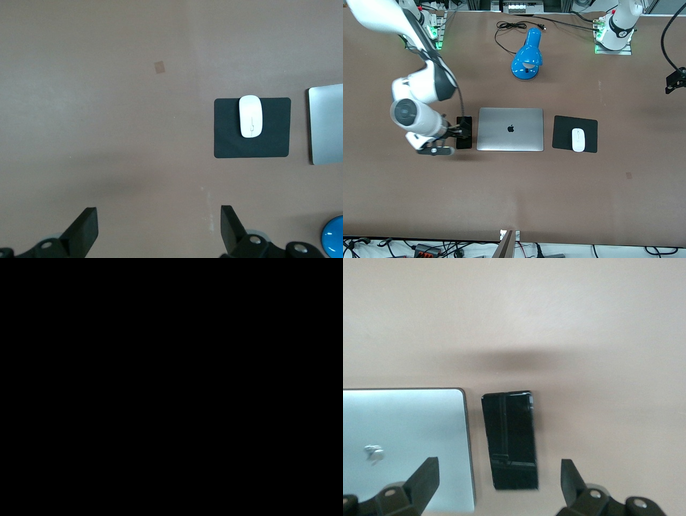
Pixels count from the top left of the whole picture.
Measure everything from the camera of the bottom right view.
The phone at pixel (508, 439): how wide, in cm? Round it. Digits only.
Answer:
7
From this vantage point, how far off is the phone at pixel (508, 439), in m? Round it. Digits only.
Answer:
0.30
